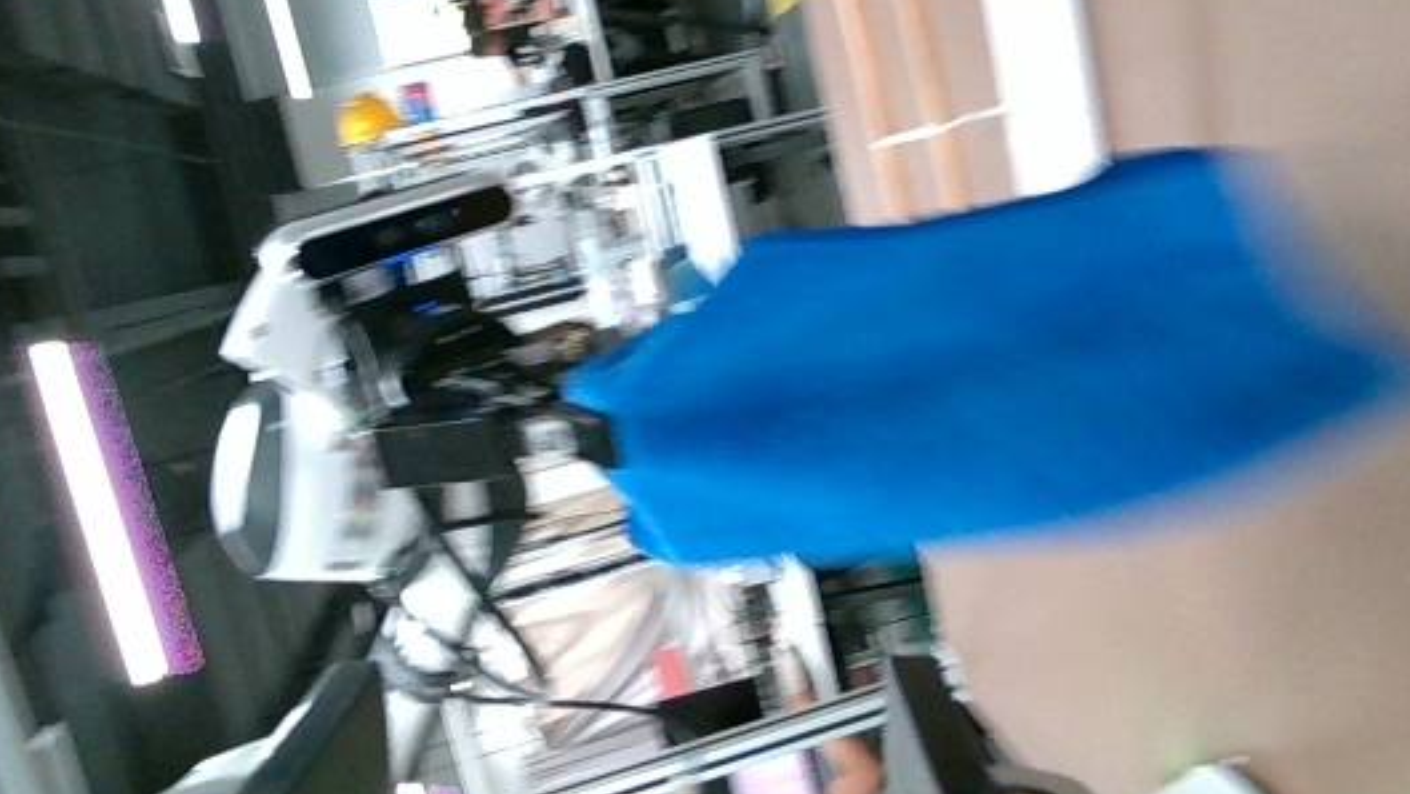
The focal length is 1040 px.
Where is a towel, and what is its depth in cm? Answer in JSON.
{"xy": [987, 377], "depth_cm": 27.6}
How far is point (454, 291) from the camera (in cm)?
46.0
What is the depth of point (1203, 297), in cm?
28.1
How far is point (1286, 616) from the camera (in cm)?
64.8
